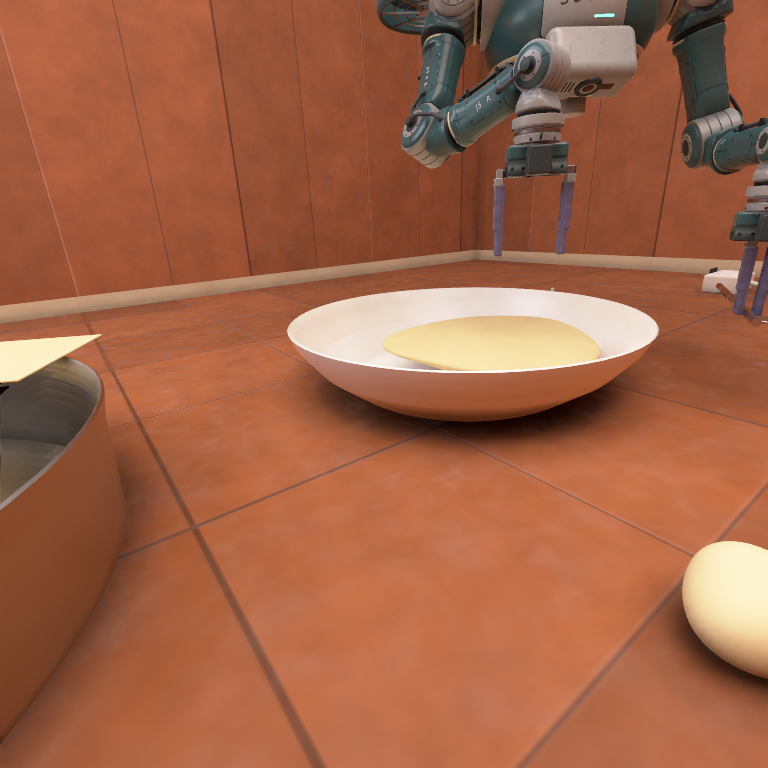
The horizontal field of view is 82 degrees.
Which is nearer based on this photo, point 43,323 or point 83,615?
point 83,615

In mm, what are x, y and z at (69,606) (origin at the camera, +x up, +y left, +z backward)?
(-167, 236, -330)

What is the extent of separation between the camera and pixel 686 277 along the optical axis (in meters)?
1.80

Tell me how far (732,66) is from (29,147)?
99.45 inches

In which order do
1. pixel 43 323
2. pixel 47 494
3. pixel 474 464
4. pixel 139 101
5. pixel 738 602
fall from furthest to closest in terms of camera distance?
pixel 139 101 → pixel 43 323 → pixel 474 464 → pixel 47 494 → pixel 738 602

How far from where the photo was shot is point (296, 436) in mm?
637

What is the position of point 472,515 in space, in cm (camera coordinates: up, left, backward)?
(-13.6, -9.2, -45.4)

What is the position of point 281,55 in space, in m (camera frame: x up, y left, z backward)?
(1.385, 0.432, -1.849)

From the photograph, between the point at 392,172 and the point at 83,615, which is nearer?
the point at 83,615

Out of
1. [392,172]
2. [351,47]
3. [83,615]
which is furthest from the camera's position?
[392,172]

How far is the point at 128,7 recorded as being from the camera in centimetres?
152.1

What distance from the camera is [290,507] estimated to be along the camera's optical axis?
0.48m

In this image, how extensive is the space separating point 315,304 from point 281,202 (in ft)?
2.32

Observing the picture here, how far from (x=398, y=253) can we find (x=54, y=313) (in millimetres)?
1628

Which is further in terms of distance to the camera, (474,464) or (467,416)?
(467,416)

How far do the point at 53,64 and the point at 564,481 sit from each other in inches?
78.09

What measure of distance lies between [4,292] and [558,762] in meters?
1.98

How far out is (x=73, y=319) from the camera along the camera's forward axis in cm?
154.8

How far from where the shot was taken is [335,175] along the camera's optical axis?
2132 millimetres

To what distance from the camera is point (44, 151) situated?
1.49 metres

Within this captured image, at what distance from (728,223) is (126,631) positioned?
2.29m

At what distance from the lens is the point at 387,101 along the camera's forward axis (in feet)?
7.20

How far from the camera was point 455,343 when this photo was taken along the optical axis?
28.27 inches
